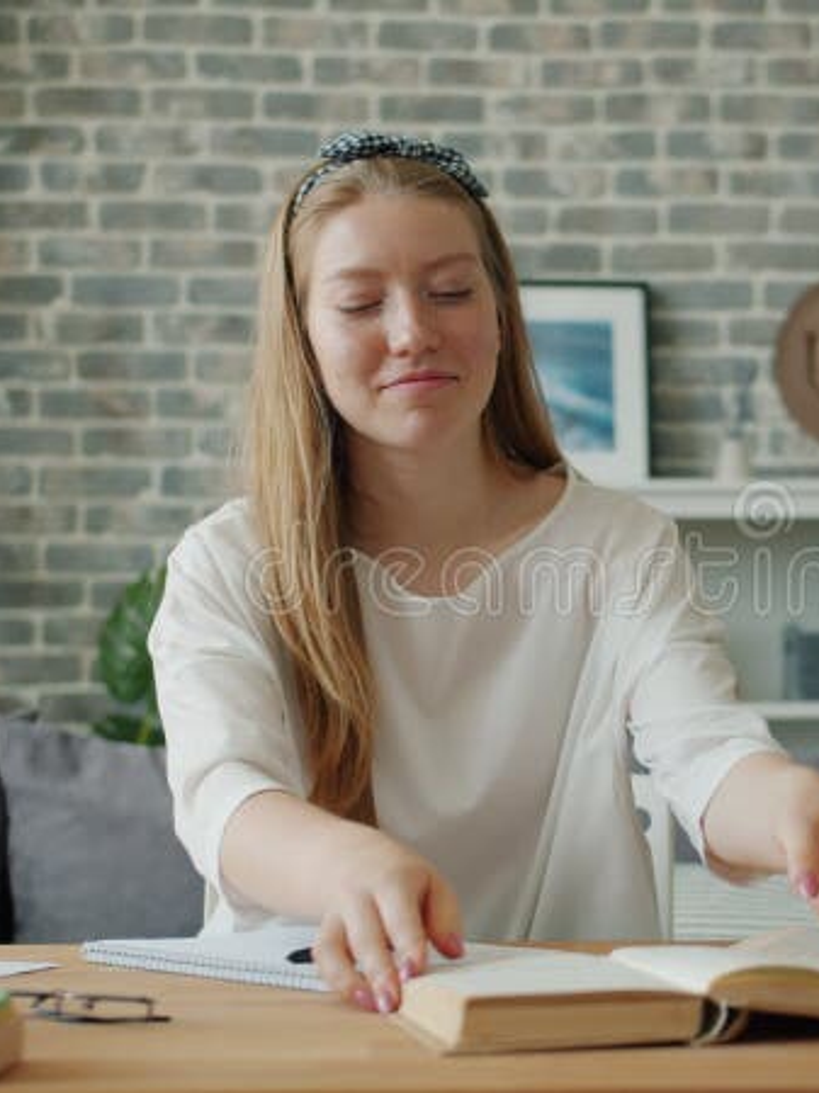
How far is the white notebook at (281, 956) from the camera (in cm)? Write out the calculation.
Endpoints: (82, 951), (532, 951)
Physical size: about 33.3 cm
Size in pixels = 532 - 82 = 450 px
Focal length: about 1730 px
Distance from the camera = focal length * physical size / size in pixels = 1730 * 33.3 / 450 = 128.0 cm
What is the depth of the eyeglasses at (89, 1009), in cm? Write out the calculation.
Endpoints: (22, 1004), (164, 1012)
Physical size: about 8.8 cm
Size in pixels = sqrt((164 - 22)^2 + (1012 - 1004)^2) = 142 px
Distance from the camera = focal length * physical size / size in pixels = 1730 * 8.8 / 142 = 107.2 cm
